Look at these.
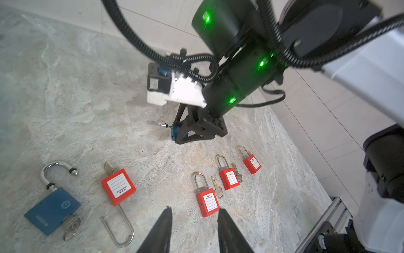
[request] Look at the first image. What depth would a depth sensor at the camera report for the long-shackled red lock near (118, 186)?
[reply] The distance between the lens and the long-shackled red lock near (118, 186) is 24 centimetres.
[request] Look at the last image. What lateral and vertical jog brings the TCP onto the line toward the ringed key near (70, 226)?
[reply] Depth aside, aligning with the ringed key near (70, 226) needs a move of 18 centimetres left and 11 centimetres down.
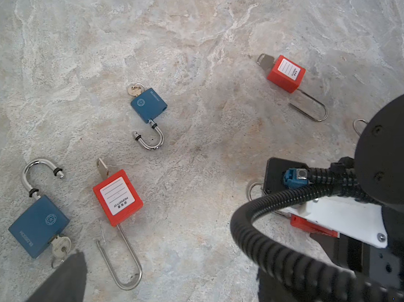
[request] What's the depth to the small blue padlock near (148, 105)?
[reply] In this image, the depth of the small blue padlock near (148, 105) is roughly 33 centimetres.
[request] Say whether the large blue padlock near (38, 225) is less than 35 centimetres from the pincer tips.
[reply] yes
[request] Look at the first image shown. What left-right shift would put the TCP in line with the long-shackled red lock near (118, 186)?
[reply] The lateral move that lines the hand up with the long-shackled red lock near (118, 186) is 13 centimetres left.
